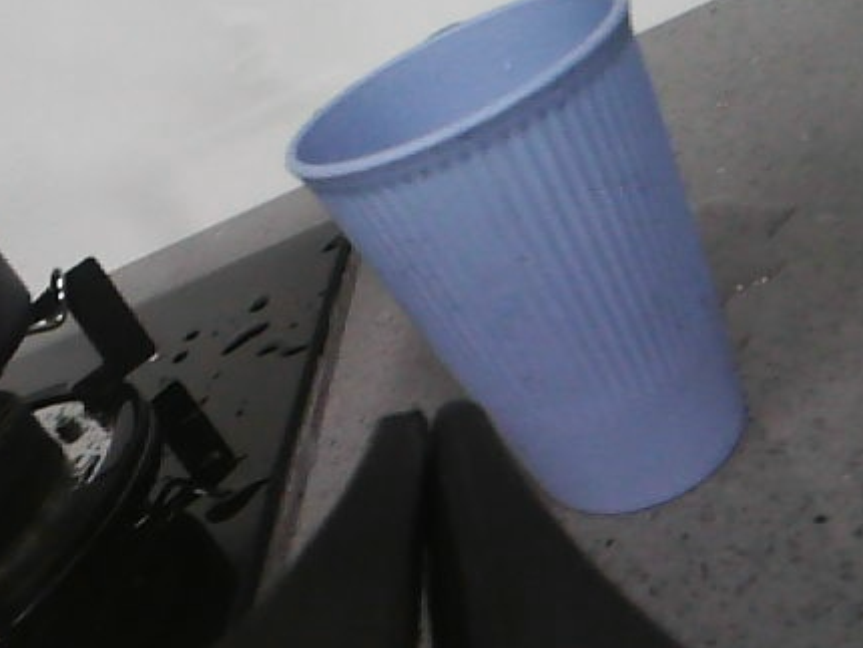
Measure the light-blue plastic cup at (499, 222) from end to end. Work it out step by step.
Real size: about 12.7 cm
Endpoints: (443, 32), (586, 511)
Size in the image = sqrt((586 - 443)^2 + (511 - 32)^2) = 500 px
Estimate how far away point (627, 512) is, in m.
0.24
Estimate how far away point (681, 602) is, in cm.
21.3
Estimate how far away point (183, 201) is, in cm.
60.1
